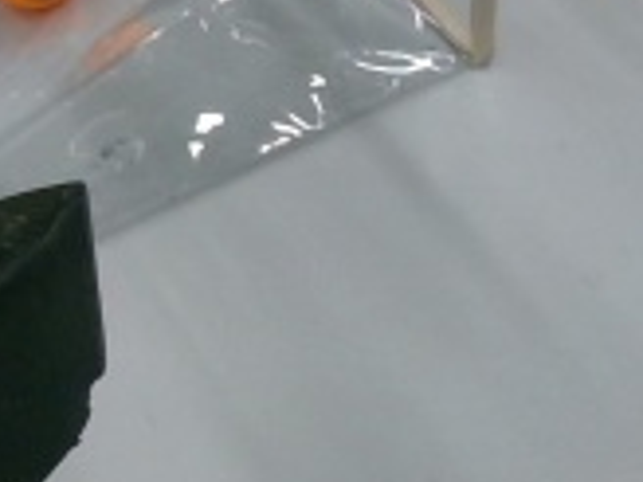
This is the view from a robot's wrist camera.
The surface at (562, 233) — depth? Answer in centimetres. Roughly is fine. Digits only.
32
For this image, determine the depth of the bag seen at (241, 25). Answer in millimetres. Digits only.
373
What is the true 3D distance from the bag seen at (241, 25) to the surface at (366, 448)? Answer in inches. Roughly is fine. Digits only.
8
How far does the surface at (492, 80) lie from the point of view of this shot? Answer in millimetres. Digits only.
360
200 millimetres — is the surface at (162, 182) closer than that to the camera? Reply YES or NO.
NO
